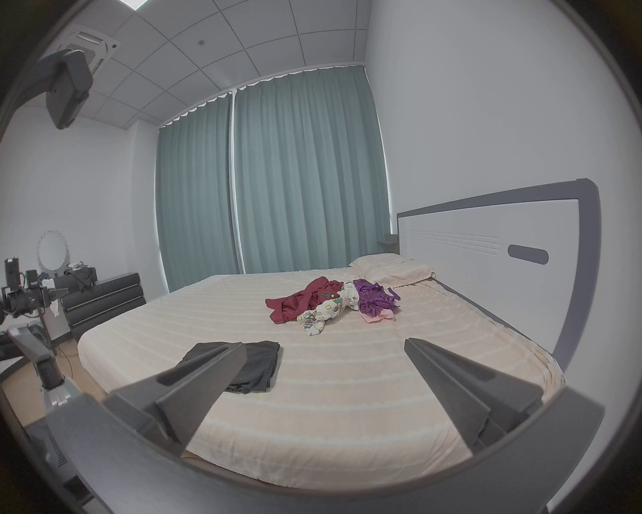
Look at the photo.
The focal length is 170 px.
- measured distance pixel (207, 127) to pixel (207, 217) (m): 1.3
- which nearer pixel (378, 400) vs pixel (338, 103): pixel (378, 400)
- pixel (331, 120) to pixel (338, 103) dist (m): 0.3
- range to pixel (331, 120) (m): 1.7
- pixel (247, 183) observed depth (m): 1.9
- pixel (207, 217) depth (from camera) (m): 2.0
